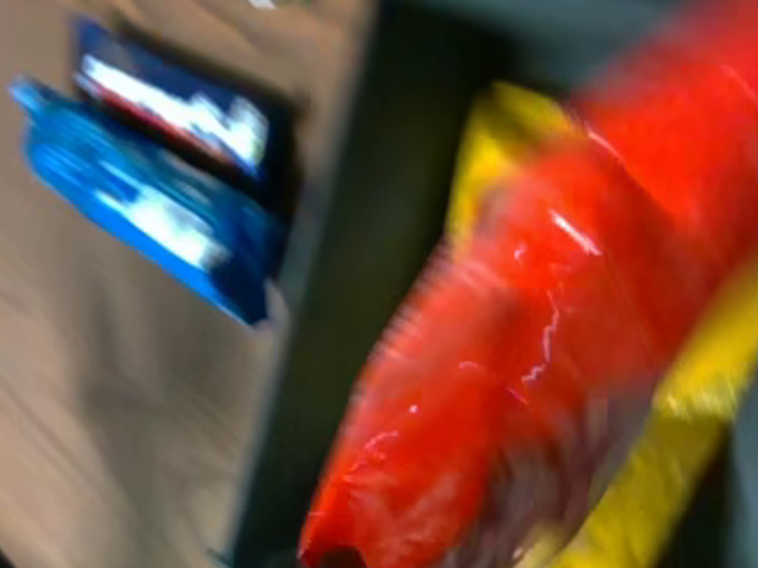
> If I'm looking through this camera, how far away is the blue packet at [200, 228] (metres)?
The camera is 0.291m from the blue packet at [200, 228].
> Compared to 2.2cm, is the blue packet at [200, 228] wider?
yes
